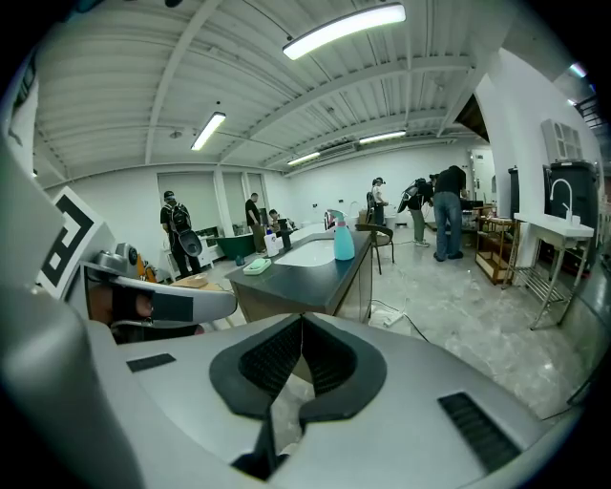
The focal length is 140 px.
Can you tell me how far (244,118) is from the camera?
2.110 metres

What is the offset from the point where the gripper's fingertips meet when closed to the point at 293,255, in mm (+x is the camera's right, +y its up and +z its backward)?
(-49, -16, -625)

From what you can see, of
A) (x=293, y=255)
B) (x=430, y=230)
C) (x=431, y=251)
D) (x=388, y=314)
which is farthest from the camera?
(x=430, y=230)

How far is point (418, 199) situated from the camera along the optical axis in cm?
206.5

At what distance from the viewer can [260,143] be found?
3.017 metres

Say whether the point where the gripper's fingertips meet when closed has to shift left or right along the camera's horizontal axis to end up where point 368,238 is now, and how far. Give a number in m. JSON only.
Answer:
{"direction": "right", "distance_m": 0.405}

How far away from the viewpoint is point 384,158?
3.761m

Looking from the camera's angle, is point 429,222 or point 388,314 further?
point 429,222

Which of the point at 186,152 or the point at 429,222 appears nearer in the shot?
the point at 186,152

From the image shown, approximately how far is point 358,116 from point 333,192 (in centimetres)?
266.1

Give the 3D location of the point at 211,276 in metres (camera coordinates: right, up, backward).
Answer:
(-1.850, -0.687, -2.538)

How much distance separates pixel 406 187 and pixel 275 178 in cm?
447.6

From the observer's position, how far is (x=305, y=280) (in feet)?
1.478

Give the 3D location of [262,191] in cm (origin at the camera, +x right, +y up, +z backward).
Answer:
(-151.5, 180.8, -487.8)

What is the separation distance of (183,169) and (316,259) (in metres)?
4.181

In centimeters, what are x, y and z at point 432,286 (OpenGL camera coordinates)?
(139.5, -47.9, -122.2)

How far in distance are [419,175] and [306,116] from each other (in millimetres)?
3499

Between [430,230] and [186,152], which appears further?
[430,230]

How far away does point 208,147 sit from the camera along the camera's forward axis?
2682mm

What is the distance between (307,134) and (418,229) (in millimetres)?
3412

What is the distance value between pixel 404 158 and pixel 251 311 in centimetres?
514.8

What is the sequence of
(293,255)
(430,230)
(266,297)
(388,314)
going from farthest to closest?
(430,230) > (388,314) > (293,255) > (266,297)

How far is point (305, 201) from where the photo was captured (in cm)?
557.7

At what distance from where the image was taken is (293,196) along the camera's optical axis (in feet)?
19.002

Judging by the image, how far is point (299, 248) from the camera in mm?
847

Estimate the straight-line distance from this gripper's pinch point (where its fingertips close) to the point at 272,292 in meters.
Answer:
0.331

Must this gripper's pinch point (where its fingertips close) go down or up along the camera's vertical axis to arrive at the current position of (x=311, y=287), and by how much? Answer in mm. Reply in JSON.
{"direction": "down", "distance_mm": 77}
